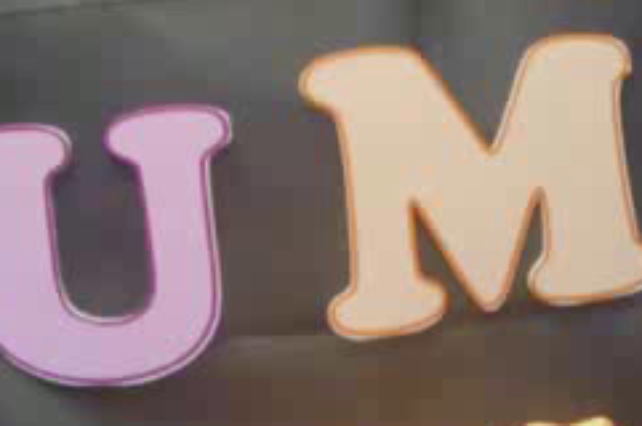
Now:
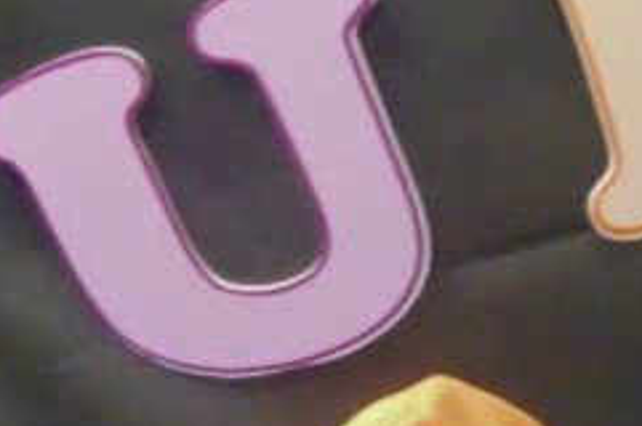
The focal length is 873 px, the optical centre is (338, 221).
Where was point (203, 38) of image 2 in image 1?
[113, 138]
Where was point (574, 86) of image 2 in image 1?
[340, 228]
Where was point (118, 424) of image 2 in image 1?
out of view
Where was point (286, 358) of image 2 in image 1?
[96, 375]
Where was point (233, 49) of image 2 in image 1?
[129, 151]
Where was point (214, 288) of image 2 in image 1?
[64, 312]
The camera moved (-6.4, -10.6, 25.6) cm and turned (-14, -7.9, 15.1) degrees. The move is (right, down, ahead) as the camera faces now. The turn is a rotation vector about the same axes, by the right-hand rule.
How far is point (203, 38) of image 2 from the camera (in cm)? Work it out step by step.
Same point in image 1: (113, 138)
Lens distortion: too large to triangulate
Estimated depth ≈ 55.2 cm
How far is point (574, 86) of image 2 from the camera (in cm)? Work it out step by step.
Same point in image 1: (340, 228)
Lens distortion: too large to triangulate
Estimated depth ≈ 53.7 cm
